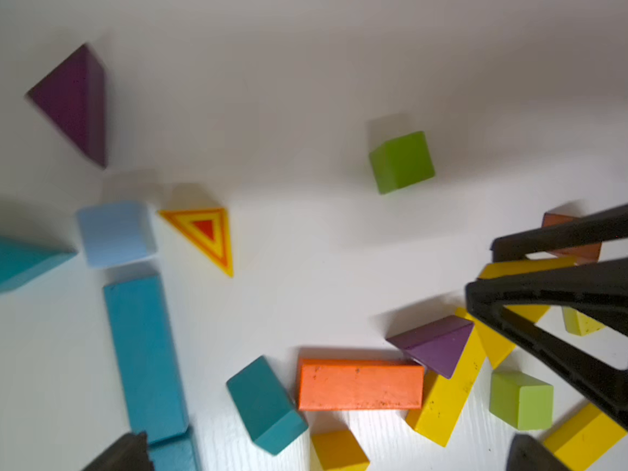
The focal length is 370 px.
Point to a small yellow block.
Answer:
[338,463]

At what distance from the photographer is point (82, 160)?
22.4 centimetres

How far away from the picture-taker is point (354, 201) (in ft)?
0.851

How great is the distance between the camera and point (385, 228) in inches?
10.39

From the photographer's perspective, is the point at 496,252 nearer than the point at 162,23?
Yes

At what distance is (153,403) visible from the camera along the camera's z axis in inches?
8.41

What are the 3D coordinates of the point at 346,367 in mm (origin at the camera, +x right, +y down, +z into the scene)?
(22, 83, 239)

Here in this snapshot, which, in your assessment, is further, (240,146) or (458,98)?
(458,98)

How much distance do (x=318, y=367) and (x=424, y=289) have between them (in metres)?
0.096

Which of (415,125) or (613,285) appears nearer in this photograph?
(613,285)

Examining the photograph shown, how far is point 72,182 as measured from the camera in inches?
8.76

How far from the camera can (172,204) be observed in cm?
23.4

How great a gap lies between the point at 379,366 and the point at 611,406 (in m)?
0.134

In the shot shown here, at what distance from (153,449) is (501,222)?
284 millimetres

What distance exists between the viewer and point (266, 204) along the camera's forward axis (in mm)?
246

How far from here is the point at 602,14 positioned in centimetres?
31.2

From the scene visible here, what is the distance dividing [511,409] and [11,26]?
39.5cm

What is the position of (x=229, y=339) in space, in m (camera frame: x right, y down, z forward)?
(-0.055, 0.064, 0.238)
